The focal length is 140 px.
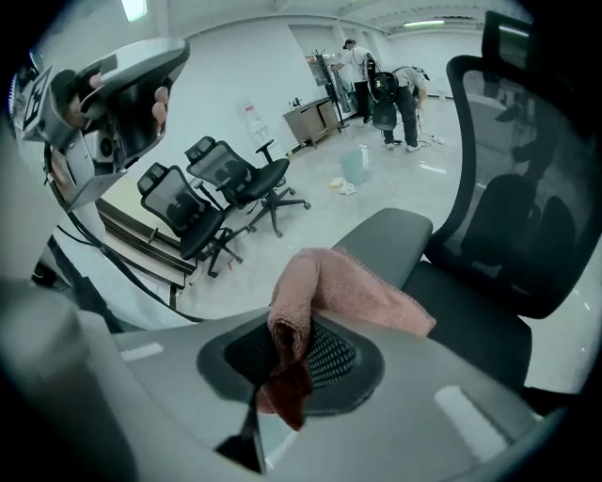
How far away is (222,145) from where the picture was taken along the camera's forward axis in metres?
1.31

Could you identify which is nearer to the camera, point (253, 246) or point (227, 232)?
point (253, 246)

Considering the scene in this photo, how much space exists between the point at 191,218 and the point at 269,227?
0.86 m

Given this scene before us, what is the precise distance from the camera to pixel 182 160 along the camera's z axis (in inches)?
64.84

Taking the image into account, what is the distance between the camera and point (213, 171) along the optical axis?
4.066ft

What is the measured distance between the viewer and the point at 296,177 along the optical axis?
191.8 cm

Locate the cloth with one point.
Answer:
(330, 293)

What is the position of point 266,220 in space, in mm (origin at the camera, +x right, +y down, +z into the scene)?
(-331, -175, 1565)

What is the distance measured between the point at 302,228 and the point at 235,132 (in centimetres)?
201.5

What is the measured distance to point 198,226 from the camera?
1.23m

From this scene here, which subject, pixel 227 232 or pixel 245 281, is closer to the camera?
pixel 245 281

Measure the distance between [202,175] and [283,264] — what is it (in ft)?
3.75

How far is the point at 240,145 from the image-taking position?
6.719 feet

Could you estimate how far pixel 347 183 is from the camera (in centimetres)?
135.7

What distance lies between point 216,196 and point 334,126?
251.3 cm

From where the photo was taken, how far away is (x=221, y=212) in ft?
3.91

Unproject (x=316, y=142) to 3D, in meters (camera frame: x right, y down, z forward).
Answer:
(0.408, -1.898, 2.568)

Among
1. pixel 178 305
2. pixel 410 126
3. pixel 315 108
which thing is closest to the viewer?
pixel 410 126
